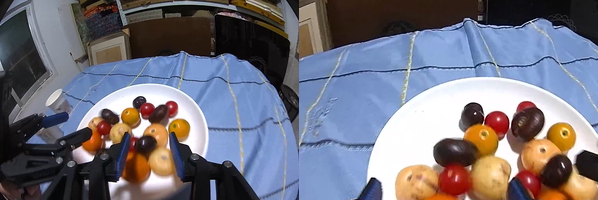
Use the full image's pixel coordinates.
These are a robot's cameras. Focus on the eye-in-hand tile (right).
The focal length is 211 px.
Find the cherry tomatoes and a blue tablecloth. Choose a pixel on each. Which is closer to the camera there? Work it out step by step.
Cherry tomatoes: pixel (497, 122), depth ~ 22.5 cm
Blue tablecloth: pixel (344, 86), depth ~ 33.2 cm
Depths: 22.5 < 33.2
Closer: cherry tomatoes
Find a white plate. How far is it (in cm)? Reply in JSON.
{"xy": [413, 121], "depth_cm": 24.2}
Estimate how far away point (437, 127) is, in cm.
25.3
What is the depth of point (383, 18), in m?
0.999
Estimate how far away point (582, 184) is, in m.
0.161
